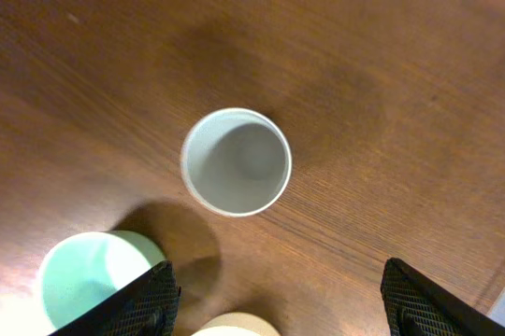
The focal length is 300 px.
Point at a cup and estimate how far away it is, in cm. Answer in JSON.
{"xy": [96, 261], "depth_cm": 32.7}
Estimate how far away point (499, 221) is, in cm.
28.7
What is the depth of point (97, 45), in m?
0.315
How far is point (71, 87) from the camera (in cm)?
32.1
